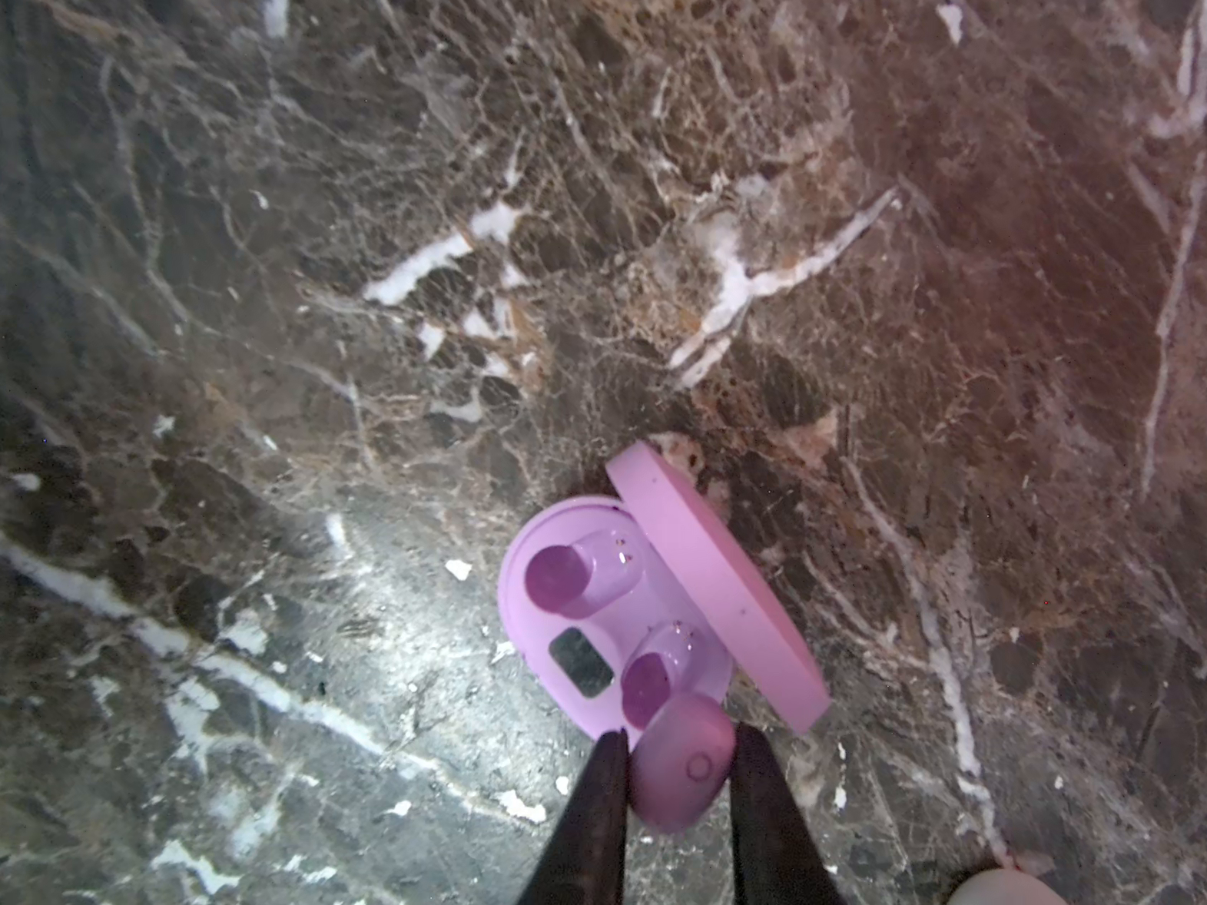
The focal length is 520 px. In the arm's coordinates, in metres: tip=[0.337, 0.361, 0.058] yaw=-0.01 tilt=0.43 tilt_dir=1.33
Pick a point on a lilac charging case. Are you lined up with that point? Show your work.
Lilac charging case: at (637, 599)
Where the gripper would land: (669, 758)
Offset right in the picture ≈ -0.004 m
Offset up in the picture ≈ 0.021 m
Picture right, in the arm's axes = (cos(yaw), sin(yaw)) = (cos(-0.01), sin(-0.01)) = (1.000, -0.010)
Picture up, in the arm's axes = (-sin(yaw), cos(yaw)) = (0.010, 1.000)
Move = offset right × picture right + offset up × picture up = -0.004 × (1.000, -0.010) + 0.021 × (0.010, 1.000) = (-0.004, 0.021) m
Target = tip + move = (0.337, 0.361) + (-0.004, 0.021) = (0.333, 0.382) m
Distance to move = √((-0.004)² + 0.021²) = 0.021 m
Lined up (within 0.02 m)? 0.021 ≥ 0.02, so no
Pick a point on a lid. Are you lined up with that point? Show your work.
Lid: at (688, 535)
Where the gripper would land: (669, 758)
Offset right in the picture ≈ 0.003 m
Offset up in the picture ≈ 0.041 m
Picture right, in the arm's axes = (cos(yaw), sin(yaw)) = (cos(-0.01), sin(-0.01)) = (1.000, -0.010)
Picture up, in the arm's axes = (-sin(yaw), cos(yaw)) = (0.010, 1.000)
Move = offset right × picture right + offset up × picture up = 0.003 × (1.000, -0.010) + 0.041 × (0.010, 1.000) = (0.003, 0.041) m
Target = tip + move = (0.337, 0.361) + (0.003, 0.041) = (0.340, 0.402) m
Distance to move = √(0.003² + 0.041²) = 0.041 m
Lined up (within 0.02 m)? 0.041 ≥ 0.02, so no
